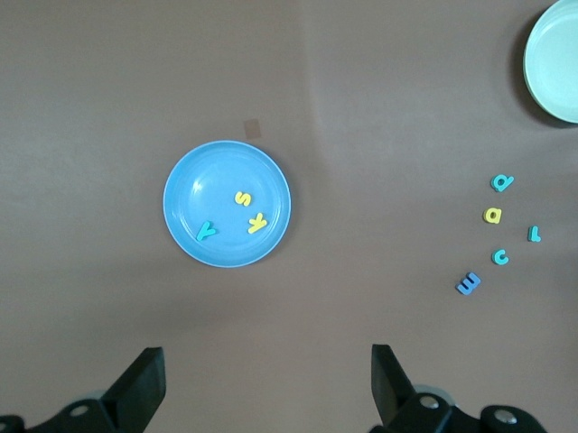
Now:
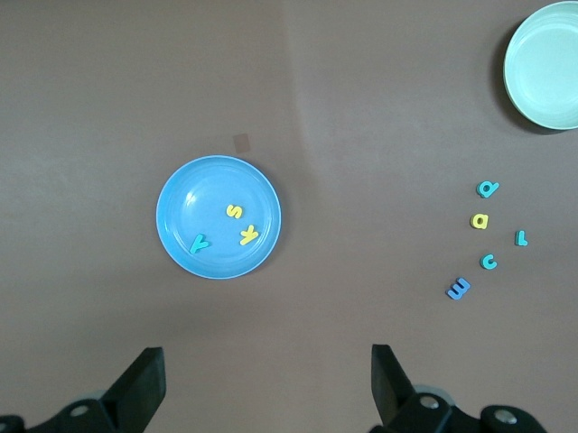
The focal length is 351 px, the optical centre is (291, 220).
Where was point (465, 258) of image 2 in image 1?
[476, 253]
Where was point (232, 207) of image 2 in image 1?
[241, 194]
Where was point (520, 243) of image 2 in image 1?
[533, 238]
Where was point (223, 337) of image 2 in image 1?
[228, 327]
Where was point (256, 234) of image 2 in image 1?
[264, 222]
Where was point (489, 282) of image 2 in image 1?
[499, 278]
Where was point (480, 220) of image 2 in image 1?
[493, 214]
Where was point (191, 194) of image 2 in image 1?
[200, 180]
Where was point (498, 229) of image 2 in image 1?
[511, 224]
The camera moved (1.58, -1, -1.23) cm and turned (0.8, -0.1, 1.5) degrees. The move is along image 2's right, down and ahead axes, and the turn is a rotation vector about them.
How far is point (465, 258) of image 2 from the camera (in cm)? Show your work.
In image 1: (476, 253)
Lens distortion: small
Without the rotation = (476, 253) rotated by (-0.8, 0.1, -1.5) degrees = (478, 253)
Disparity in x = 478 - 465 = 13 px
Pixels from centre = 478 - 291 = 187 px
Depth = (focal length * move right - pixels from centre * move ahead) / disparity = (351 * 1.58 - 187 * (-1.23)) / 13 = (554.58 - (-230.01)) / 13 = 784.59 / 13 = 60.4 cm
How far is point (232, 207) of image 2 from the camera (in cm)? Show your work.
In image 1: (241, 194)
Lens distortion: small
Without the rotation = (241, 194) rotated by (-0.8, 0.1, -1.5) degrees = (241, 200)
Disparity in x = 241 - 232 = 9 px, too small to triangulate
Depth by eye: about 57.0 cm
